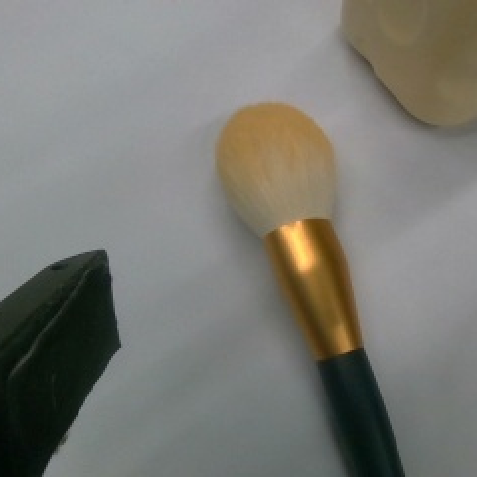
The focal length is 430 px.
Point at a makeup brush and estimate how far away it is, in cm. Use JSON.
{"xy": [277, 169], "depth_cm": 14.4}
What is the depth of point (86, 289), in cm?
8.1
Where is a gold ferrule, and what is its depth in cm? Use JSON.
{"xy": [303, 243], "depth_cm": 14.3}
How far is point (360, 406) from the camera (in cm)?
13.5
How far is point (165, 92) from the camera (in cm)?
19.2
